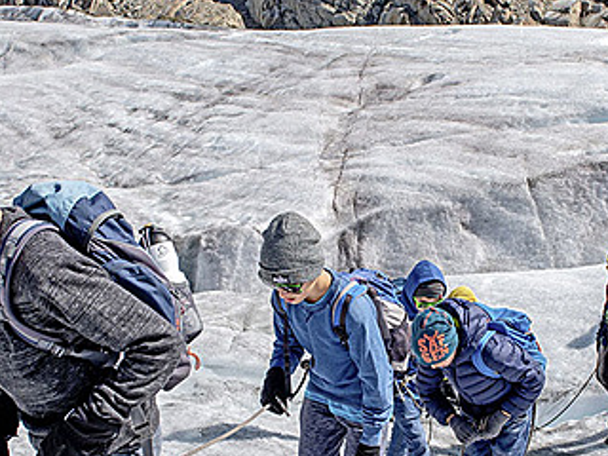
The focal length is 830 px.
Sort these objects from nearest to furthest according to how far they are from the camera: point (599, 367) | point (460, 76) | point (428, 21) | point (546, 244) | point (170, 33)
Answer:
1. point (599, 367)
2. point (546, 244)
3. point (460, 76)
4. point (170, 33)
5. point (428, 21)

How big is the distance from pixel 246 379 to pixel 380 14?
1234 inches

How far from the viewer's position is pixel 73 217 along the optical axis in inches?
112

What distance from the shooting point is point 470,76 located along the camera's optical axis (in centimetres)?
1788

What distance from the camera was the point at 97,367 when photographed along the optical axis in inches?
109

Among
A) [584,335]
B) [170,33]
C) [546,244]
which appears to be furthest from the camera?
[170,33]

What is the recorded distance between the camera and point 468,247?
13.8m

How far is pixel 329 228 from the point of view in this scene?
1390 cm

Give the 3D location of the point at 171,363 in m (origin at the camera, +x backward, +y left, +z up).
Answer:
(-2.69, 0.43, -0.44)

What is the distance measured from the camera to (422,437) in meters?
6.05

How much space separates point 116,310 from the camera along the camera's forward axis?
2618mm

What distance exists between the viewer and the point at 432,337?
4.72 meters

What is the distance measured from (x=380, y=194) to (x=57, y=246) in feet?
38.8

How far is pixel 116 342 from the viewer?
262 centimetres

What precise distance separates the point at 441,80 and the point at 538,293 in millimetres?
8147

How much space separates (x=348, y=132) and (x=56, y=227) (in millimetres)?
13995

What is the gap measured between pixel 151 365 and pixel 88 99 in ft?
56.1

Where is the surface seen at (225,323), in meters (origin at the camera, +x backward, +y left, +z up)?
(-11.45, 1.08, -1.34)

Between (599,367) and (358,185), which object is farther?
(358,185)

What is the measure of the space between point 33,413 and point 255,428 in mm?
5217

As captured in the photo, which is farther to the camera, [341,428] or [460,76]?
[460,76]

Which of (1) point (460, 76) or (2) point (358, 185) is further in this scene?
(1) point (460, 76)

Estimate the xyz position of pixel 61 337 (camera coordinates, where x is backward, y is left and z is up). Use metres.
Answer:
(-2.66, 0.77, -0.35)
